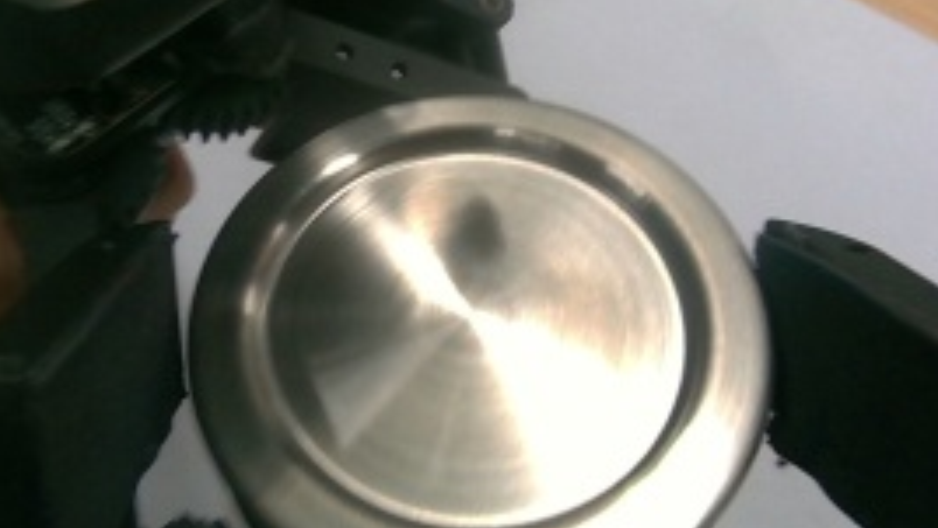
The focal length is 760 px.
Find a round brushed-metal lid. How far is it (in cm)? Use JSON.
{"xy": [481, 333], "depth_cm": 7.9}
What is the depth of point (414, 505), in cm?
7.1
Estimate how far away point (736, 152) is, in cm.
35.5
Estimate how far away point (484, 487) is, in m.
0.071
